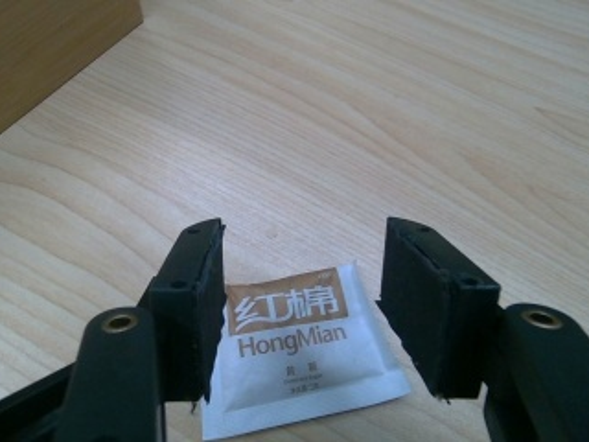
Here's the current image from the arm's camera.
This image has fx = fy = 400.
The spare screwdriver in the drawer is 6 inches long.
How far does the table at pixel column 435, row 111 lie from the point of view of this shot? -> About 8.2 inches from the camera.
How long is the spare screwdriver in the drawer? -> 6 inches
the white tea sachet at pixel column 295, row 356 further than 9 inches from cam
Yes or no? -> No
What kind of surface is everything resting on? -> A light wood-grain surface
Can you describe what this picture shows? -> Two black gripper fingers are on either side of a small white and brown HongMian packet on a light wood-grain surface, with a brown wooden object in the top left corner.
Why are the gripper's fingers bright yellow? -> The gripper's fingers are black, not yellow.
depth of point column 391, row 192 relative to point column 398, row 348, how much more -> Close to 1.4 inches.
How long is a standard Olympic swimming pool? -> 50 metres
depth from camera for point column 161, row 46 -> Looks like 8.3 inches.
